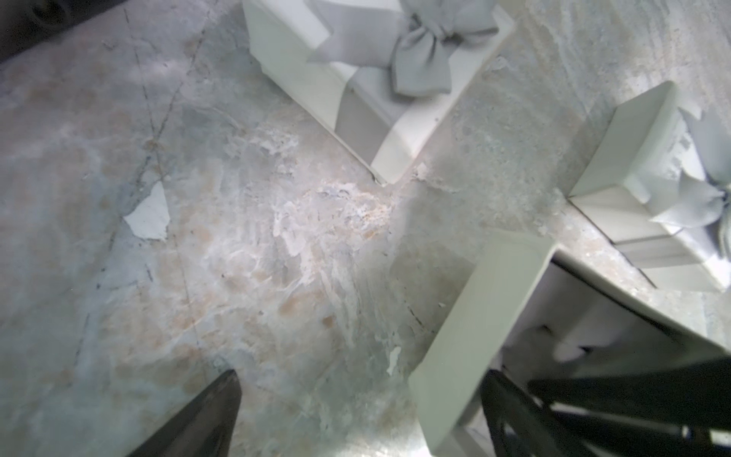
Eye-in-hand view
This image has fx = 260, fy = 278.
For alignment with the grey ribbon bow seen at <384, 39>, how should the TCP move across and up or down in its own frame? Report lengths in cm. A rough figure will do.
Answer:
Right 1 cm / up 10 cm.
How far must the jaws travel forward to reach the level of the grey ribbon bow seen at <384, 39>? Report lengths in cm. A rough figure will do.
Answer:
4 cm.
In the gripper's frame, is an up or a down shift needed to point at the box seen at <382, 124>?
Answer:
Up.
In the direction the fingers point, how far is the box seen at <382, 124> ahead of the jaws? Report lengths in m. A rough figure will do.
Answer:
0.03 m.
